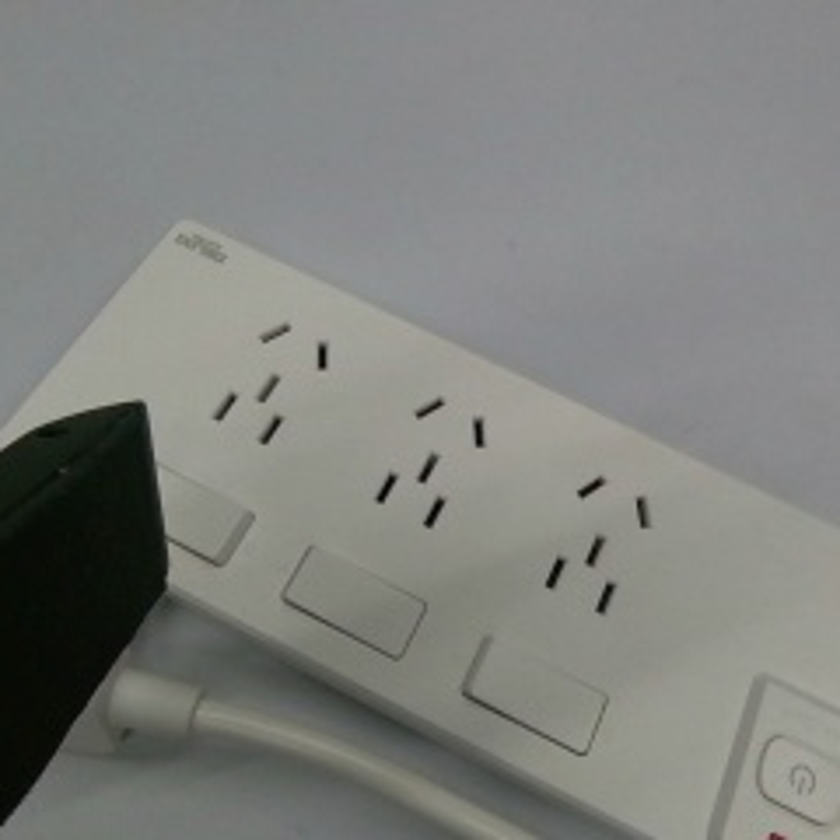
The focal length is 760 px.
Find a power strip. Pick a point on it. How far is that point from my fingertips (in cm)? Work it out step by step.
Where the fingertips would meet: pixel (544, 470), depth ≈ 11.4 cm
Power strip: pixel (533, 582), depth ≈ 17.1 cm
Ahead = object depth − fingertip depth = 17.1 − 11.4 = 5.7 cm
Right of the fingertips ≈ 0.3 cm
Down from the fingertips ≈ 2.9 cm
Straight-line distance = √(ahead² + right² + down²) = √(5.7² + 0.3² + 2.9²) = 6.4 cm
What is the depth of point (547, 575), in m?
0.17
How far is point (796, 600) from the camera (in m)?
0.17
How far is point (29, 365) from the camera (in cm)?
20.5
